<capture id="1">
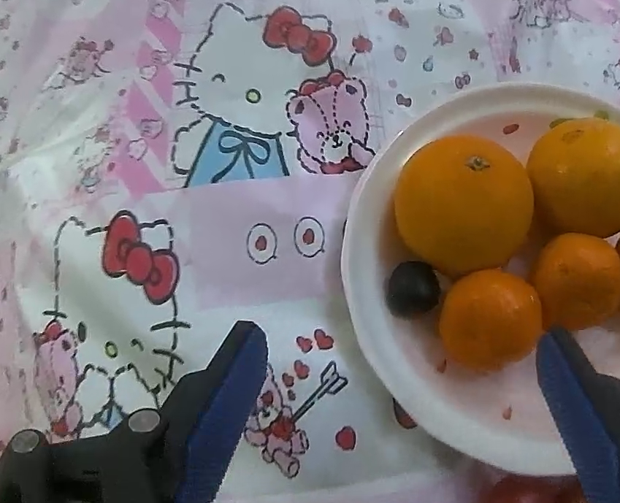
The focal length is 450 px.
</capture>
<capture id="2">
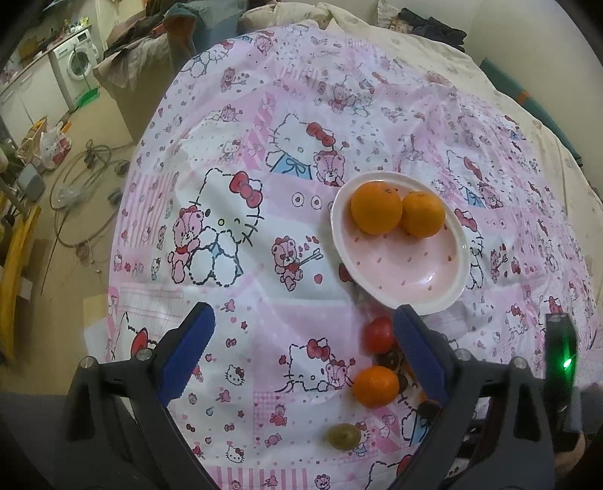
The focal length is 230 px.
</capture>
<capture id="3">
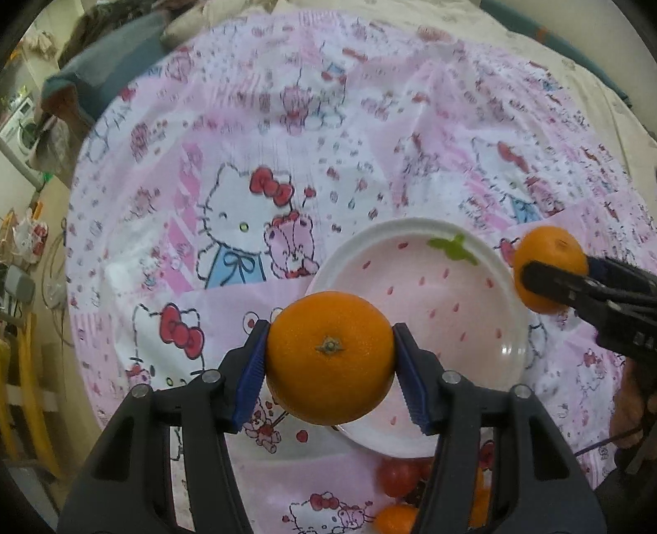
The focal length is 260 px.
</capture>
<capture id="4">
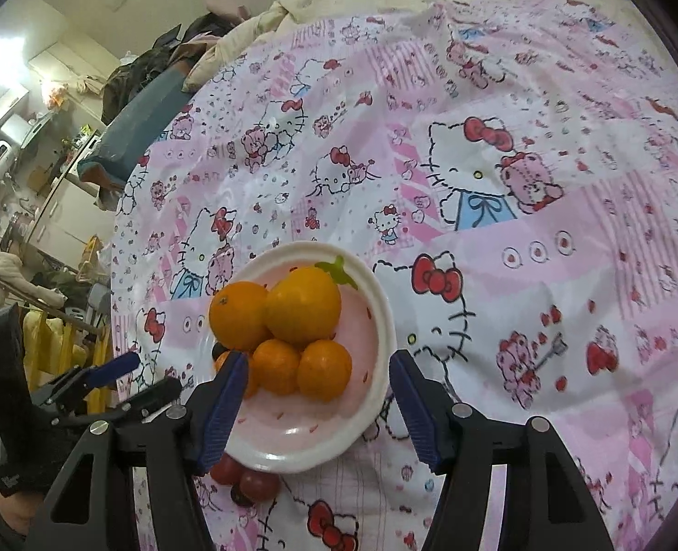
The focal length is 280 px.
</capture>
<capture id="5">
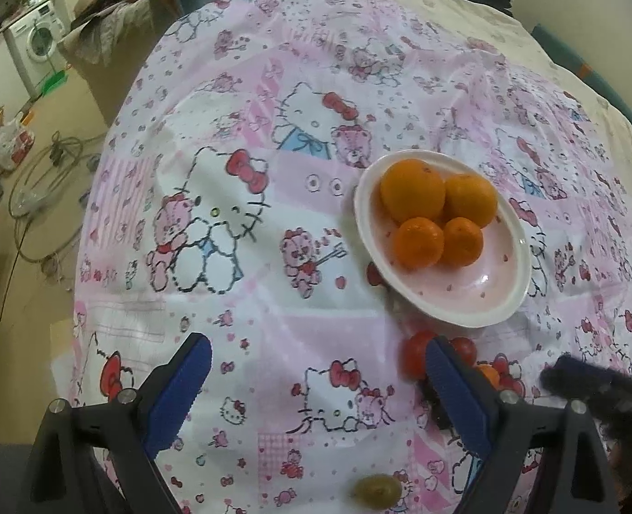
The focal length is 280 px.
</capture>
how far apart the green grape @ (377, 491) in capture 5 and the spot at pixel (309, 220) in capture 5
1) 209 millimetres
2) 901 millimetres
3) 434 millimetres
1)
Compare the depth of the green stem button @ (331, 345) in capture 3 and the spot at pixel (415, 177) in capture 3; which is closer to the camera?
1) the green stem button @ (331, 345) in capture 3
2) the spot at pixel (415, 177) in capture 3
1)
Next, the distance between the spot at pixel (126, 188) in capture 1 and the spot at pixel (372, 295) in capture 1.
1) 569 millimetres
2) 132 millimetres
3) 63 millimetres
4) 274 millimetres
2)
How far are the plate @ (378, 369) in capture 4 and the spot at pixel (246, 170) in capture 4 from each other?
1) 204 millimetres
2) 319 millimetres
2)
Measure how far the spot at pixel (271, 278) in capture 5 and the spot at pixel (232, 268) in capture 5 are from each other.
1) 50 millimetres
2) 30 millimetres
2)
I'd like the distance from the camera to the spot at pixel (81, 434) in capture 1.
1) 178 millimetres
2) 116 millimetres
1)
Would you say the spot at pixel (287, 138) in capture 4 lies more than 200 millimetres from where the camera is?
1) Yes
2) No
1)
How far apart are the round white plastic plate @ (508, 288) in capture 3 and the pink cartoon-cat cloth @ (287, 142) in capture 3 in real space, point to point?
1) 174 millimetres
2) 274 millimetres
2)
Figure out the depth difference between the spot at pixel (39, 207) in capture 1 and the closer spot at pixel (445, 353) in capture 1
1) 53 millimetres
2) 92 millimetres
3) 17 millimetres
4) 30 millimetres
4)
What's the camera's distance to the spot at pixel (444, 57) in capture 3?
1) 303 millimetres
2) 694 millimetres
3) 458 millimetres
1)
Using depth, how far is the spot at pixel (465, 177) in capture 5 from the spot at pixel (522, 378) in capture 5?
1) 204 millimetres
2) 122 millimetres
1)
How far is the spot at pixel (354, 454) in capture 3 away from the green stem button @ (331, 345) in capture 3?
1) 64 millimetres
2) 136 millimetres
2)
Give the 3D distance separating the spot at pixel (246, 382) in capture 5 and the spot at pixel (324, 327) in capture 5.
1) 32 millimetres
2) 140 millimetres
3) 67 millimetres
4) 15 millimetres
3)
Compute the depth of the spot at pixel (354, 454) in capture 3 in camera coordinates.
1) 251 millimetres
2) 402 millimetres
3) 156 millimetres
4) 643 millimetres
3)
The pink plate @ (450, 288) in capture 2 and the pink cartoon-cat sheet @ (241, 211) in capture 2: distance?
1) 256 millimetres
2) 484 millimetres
1)
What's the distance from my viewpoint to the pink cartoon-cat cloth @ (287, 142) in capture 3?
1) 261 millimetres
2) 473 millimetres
1)
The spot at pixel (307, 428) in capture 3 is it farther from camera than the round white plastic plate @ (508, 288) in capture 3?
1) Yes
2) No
2)
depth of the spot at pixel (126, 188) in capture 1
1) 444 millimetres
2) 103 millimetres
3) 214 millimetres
3)
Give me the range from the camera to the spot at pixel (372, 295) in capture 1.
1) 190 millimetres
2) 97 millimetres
1)
